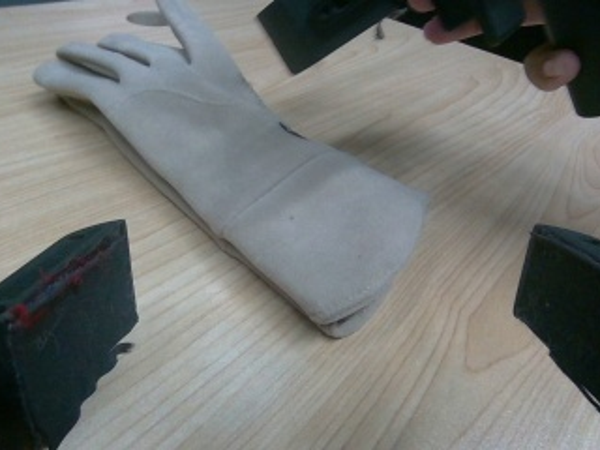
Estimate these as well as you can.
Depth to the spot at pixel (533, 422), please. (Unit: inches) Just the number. 5.2
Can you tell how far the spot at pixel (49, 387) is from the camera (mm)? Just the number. 60
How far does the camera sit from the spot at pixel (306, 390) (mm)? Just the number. 129
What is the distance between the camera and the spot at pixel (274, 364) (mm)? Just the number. 135
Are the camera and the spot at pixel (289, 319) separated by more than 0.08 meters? Yes.
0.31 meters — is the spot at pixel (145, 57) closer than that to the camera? Yes.
